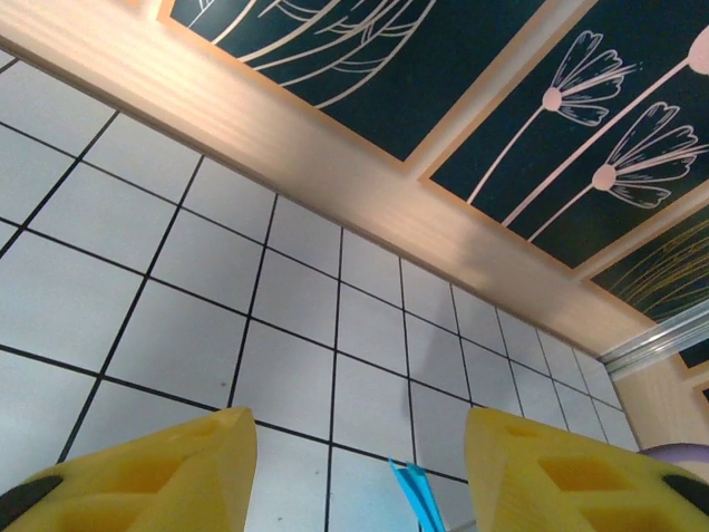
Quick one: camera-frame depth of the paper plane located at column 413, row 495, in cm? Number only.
41
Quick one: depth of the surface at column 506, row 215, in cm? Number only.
63
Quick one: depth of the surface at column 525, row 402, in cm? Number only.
61
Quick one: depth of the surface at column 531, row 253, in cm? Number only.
68
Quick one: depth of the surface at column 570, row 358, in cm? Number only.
77
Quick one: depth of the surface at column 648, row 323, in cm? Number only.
81
